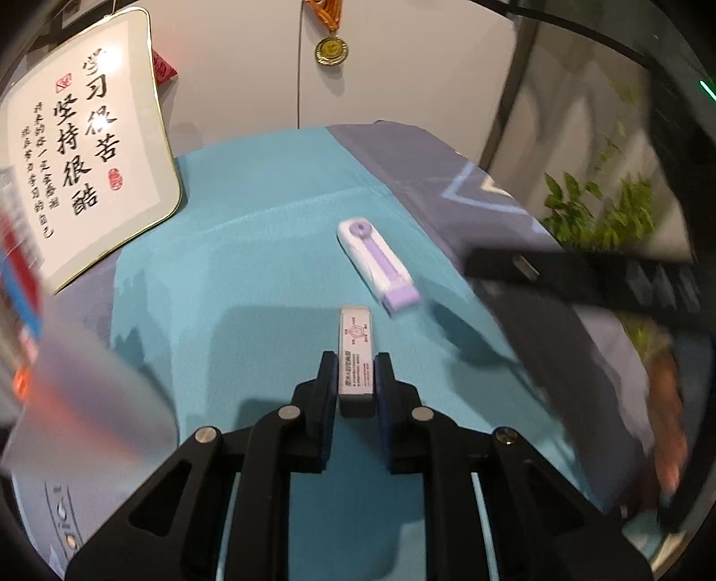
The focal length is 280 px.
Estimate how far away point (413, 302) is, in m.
0.157
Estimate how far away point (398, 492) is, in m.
0.101
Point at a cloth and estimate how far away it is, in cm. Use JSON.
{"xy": [251, 277], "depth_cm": 16.8}
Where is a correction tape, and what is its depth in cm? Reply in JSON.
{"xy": [378, 264], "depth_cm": 16.6}
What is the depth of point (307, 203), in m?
0.218
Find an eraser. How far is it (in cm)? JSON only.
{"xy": [356, 353], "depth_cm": 12.1}
